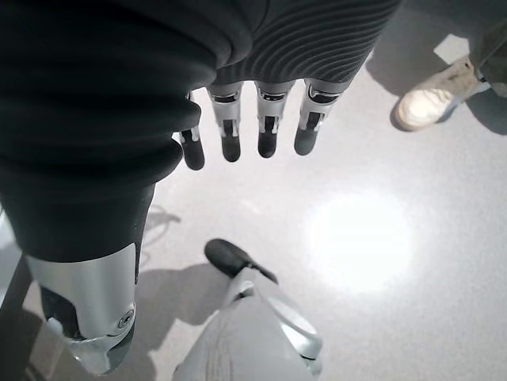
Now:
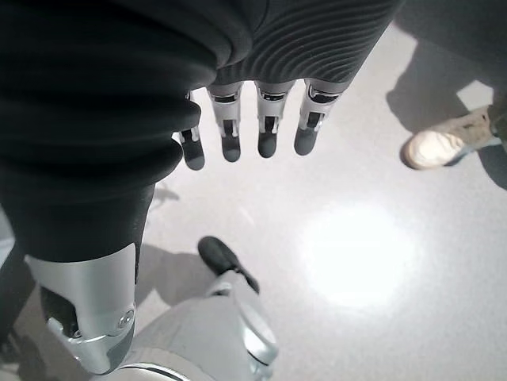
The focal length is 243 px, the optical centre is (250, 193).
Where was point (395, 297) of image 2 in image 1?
[415, 262]
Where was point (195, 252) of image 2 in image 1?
[203, 259]
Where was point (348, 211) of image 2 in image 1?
[351, 186]
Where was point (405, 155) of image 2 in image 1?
[397, 119]
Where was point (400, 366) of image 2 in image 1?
[434, 331]
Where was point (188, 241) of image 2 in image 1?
[194, 249]
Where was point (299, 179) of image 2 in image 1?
[295, 163]
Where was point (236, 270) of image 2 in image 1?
[250, 266]
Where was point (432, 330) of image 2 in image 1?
[459, 288]
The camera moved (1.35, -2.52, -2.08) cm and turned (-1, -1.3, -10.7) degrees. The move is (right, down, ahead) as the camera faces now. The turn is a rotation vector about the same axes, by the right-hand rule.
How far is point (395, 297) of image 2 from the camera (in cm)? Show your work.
Same point in image 1: (415, 262)
Lens distortion: small
With the camera's turn undone = (415, 262) rotated by (1, 1.3, 10.7) degrees = (407, 289)
Parallax in x = 407 − 395 = 12 px
Pixels from centre = 407 − 250 = 157 px
Depth = (focal length × move right − pixels from centre × move ahead) / parallax = (243 × 1.35 − 157 × (-2.08)) / 12 = (328.05 − (-326.56)) / 12 = 654.61 / 12 = 54.6 cm
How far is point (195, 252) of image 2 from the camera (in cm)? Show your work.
Same point in image 1: (203, 259)
Lens distortion: small
With the camera's turn undone = (203, 259) rotated by (1, 1.3, 10.7) degrees = (198, 245)
Parallax in y = 245 − 252 = -7 px, too small to triangulate
Estimated depth ≈ 60.8 cm
